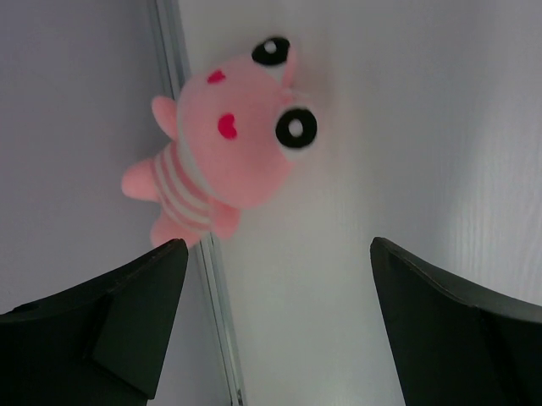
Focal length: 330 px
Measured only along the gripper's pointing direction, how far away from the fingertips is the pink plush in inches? about 4.6 inches
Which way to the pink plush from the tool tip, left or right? left
